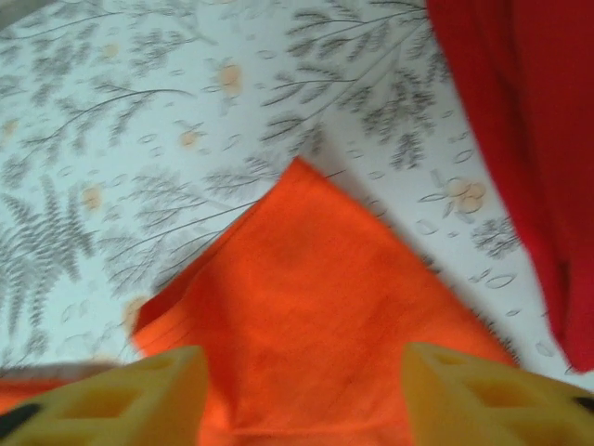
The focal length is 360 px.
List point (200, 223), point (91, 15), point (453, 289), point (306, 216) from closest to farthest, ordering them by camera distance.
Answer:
point (453, 289)
point (306, 216)
point (200, 223)
point (91, 15)

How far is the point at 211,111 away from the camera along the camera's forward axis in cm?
20.7

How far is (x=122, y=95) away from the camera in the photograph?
0.227 meters

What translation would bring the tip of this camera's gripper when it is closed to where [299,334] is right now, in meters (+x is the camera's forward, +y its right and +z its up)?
(0.087, -0.001, -0.020)

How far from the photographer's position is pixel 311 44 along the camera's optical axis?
191 millimetres

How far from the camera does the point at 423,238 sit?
0.550 ft

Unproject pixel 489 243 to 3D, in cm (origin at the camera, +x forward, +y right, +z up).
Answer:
(15.9, 8.4, -0.9)

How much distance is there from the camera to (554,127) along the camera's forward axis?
0.134 m

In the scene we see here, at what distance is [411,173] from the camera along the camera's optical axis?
17.1 cm

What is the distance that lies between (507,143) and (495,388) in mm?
118

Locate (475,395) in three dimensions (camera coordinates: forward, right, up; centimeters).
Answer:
(6.6, 3.2, -3.2)

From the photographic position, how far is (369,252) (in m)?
0.172

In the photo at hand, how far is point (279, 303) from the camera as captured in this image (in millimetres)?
184

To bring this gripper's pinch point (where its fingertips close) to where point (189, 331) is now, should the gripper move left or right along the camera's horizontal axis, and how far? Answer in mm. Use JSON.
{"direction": "left", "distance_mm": 52}

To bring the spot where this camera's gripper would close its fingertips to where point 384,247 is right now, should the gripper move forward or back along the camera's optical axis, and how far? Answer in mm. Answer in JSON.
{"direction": "forward", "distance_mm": 77}

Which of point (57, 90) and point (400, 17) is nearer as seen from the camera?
point (400, 17)

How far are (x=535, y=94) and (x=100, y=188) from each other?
9.26 inches

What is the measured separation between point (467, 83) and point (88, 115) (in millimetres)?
226

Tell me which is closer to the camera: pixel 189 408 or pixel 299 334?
pixel 189 408

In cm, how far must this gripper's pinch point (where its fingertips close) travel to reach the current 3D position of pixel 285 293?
9.1

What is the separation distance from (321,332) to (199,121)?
135 millimetres

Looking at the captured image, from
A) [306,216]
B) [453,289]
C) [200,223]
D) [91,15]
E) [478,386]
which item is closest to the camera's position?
[478,386]

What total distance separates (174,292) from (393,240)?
0.374 feet

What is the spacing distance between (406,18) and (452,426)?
0.178m

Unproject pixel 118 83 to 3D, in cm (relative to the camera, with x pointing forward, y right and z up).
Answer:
(22.9, -11.6, 8.9)

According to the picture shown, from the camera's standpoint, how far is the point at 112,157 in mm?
226

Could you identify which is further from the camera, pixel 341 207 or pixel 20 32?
pixel 20 32
